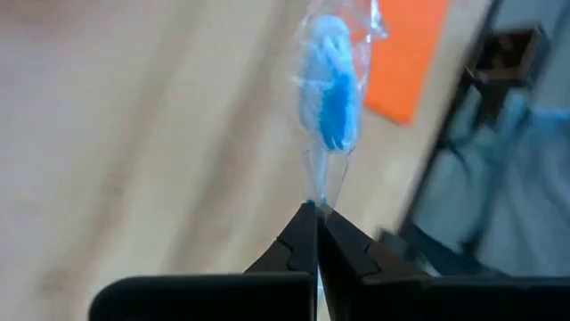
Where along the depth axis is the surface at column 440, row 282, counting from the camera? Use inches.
Roughly 1.4 in.

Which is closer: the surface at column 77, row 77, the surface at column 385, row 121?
The surface at column 77, row 77.

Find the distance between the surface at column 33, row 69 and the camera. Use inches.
Roughly 5.3 in.

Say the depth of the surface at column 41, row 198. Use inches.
Roughly 5.7 in.

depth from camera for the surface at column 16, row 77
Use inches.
Roughly 5.2 in.

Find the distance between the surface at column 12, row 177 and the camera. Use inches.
Roughly 5.4 in.

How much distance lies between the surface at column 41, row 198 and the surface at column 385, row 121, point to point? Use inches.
Roughly 9.1 in.

